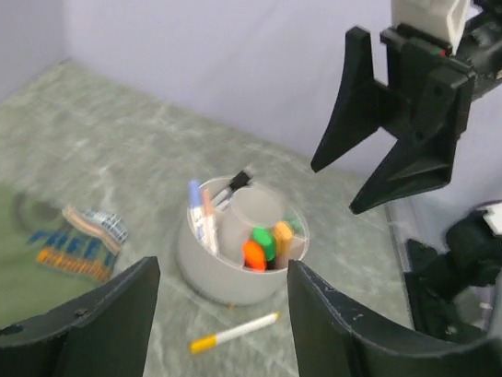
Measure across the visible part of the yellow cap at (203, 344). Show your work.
True size ≈ 3.0 cm
Opposite edges: (190, 349), (215, 340)
Size in pixels = √((215 - 190)² + (349 - 340)²) = 27 px
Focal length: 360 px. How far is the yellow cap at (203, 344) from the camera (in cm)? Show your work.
Distance from the camera = focal length × true size / size in pixels = 360 × 3.0 / 27 = 40.0 cm
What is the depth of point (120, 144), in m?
0.59
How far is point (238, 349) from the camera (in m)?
0.42
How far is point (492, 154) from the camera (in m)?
0.73
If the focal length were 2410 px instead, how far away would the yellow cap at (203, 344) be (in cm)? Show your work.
Distance from the camera = focal length × true size / size in pixels = 2410 × 3.0 / 27 = 267.8 cm
